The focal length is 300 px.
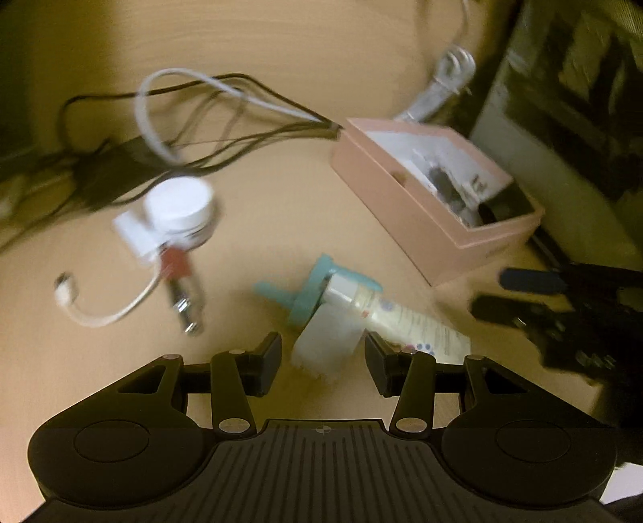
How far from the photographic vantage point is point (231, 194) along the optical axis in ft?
0.953

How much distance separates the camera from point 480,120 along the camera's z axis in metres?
0.377

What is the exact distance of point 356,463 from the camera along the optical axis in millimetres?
51

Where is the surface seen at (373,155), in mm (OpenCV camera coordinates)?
(52, -111, 293)

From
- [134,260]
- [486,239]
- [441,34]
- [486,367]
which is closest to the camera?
[486,367]

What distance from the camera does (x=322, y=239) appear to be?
0.900 feet

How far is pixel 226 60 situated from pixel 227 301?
0.864ft

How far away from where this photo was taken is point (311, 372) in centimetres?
18.8

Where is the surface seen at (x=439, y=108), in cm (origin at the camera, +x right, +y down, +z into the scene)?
(18.7, -25.1, 41.8)

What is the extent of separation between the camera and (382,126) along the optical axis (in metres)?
0.341

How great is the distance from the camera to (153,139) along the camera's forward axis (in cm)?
23.1

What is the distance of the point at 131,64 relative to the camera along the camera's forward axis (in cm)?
22.0

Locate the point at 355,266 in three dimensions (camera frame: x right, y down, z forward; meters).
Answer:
(0.027, 0.001, 0.259)

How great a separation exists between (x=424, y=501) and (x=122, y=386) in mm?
81

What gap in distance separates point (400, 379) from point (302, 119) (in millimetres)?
360

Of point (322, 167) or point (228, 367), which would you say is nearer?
point (228, 367)

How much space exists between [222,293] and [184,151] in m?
0.209

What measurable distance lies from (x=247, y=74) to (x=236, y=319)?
27.5cm

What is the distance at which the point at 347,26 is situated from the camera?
290mm

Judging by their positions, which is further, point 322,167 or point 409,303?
point 322,167

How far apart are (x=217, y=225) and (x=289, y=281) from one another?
0.282ft

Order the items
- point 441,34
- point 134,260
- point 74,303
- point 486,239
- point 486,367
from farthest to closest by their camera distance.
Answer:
point 441,34 > point 486,239 > point 134,260 > point 74,303 > point 486,367
